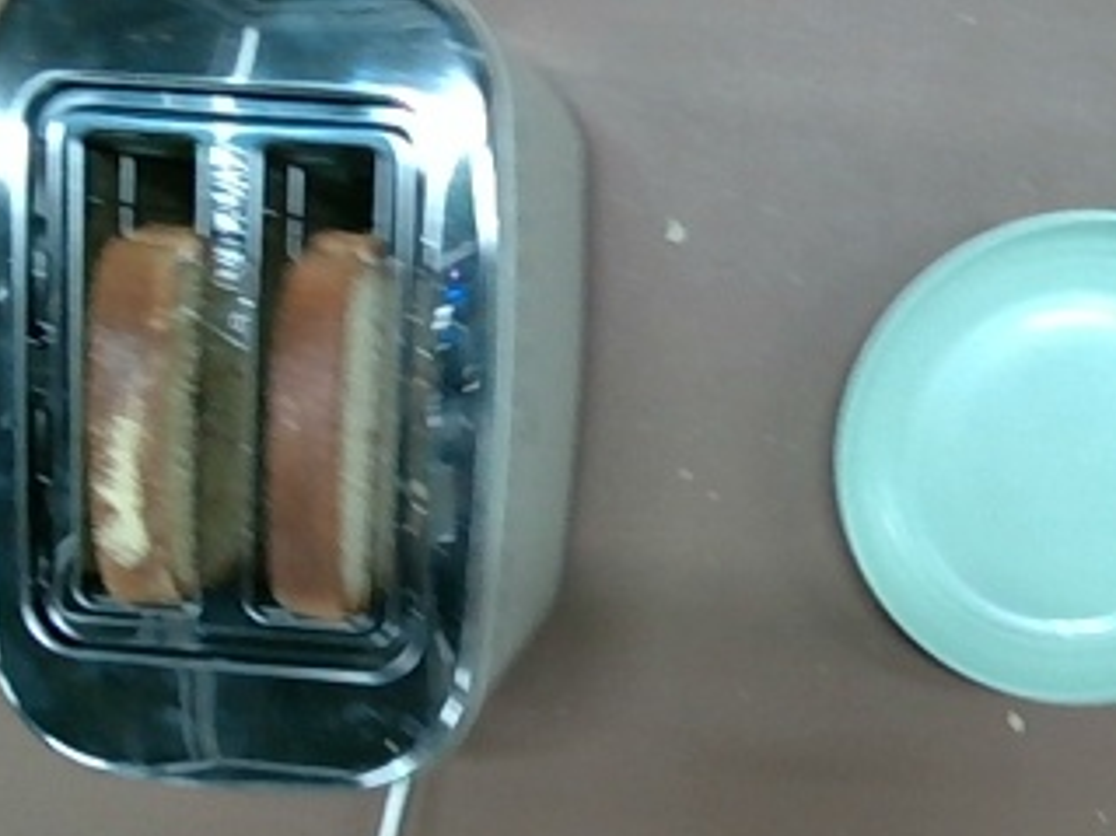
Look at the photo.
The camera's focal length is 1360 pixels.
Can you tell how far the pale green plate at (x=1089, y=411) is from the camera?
Roughly 55.6 centimetres
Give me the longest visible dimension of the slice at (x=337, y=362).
Roughly 10.5 centimetres
